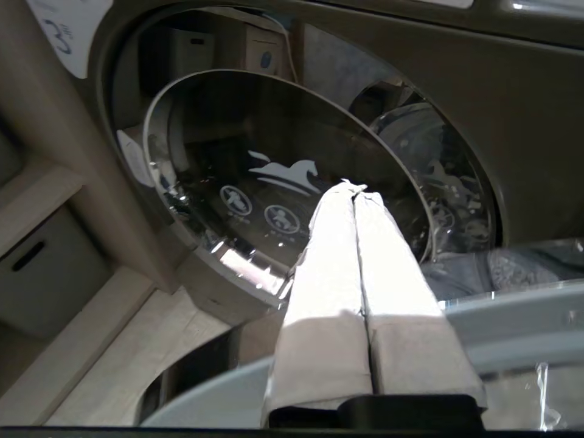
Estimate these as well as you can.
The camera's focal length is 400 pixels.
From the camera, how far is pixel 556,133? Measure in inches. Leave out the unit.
11.0
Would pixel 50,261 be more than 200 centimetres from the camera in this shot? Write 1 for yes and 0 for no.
0
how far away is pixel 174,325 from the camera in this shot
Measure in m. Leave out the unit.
1.069
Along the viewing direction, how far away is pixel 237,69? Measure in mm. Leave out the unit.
368
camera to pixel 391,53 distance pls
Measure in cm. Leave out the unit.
28.5
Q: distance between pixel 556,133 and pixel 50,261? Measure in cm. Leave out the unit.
97.1
